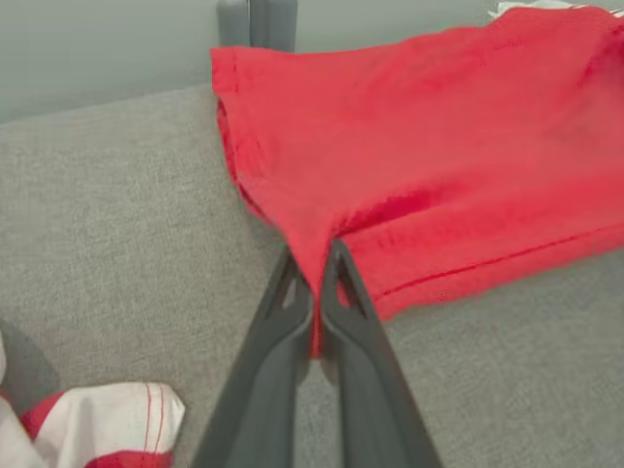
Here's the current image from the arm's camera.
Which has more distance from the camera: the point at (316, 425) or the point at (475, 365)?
The point at (475, 365).
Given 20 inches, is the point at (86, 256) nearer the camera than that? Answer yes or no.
Yes.
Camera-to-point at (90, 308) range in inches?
8.7 inches.
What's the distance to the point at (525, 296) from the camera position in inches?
9.9 inches.
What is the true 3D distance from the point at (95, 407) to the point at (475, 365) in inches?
7.0 inches.
